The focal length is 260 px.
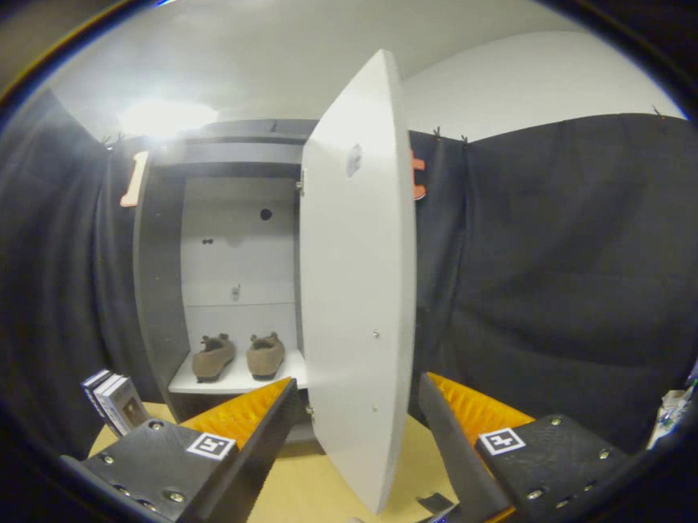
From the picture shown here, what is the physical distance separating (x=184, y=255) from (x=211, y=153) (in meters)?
0.408

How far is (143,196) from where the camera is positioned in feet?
1.199

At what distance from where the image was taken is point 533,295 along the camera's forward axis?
2.441ft

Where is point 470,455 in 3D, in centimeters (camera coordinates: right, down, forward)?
(4.2, 7.6, 5.9)

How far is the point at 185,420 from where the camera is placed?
439 millimetres

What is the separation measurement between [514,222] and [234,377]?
1053 millimetres

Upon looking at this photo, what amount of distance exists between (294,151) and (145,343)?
517 millimetres

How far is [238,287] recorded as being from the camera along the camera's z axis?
0.722 metres

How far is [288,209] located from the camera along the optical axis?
0.779m

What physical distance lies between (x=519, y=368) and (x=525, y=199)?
2.373ft

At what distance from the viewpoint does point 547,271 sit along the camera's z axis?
27.73 inches

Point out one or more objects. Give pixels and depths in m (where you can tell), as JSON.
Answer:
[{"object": "white bottom shelf", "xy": [193, 383], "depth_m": 0.443}, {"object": "shoe cabinet", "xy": [162, 299], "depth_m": 0.487}, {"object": "wooden table", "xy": [313, 490]}]

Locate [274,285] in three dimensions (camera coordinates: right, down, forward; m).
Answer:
(-0.224, 0.079, 0.758)

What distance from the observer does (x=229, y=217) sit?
718 mm

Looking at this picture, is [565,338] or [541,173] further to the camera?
[541,173]

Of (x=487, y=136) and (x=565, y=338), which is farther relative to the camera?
(x=487, y=136)

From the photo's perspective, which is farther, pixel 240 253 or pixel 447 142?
pixel 447 142

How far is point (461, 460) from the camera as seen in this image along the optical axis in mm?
62
